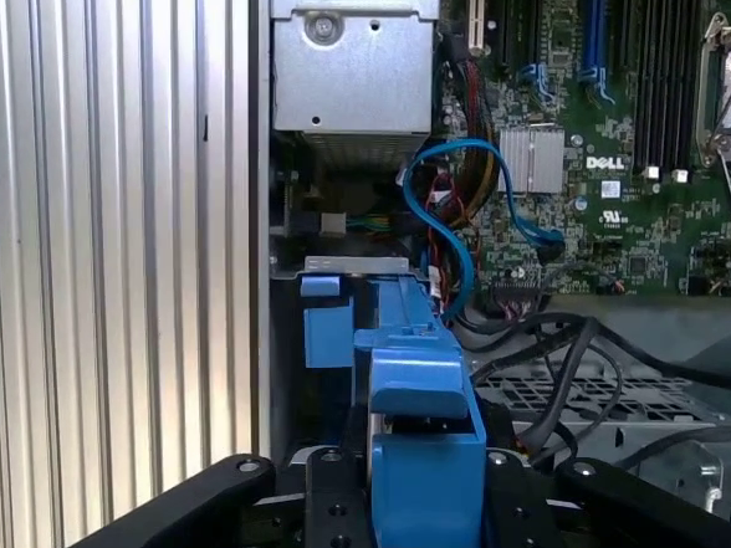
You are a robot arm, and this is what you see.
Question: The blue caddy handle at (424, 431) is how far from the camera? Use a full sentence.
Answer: From the viewpoint of this photo, the blue caddy handle at (424, 431) is 10.3 centimetres away.

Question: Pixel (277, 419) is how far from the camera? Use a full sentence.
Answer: From the viewpoint of this photo, pixel (277, 419) is 24.3 centimetres away.

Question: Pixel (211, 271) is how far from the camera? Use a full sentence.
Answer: From the viewpoint of this photo, pixel (211, 271) is 35.7 centimetres away.

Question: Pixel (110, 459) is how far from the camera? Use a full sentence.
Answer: From the viewpoint of this photo, pixel (110, 459) is 36.6 centimetres away.

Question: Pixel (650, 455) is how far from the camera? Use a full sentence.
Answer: From the viewpoint of this photo, pixel (650, 455) is 25.7 centimetres away.

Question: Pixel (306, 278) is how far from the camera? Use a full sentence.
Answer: From the viewpoint of this photo, pixel (306, 278) is 20.7 centimetres away.

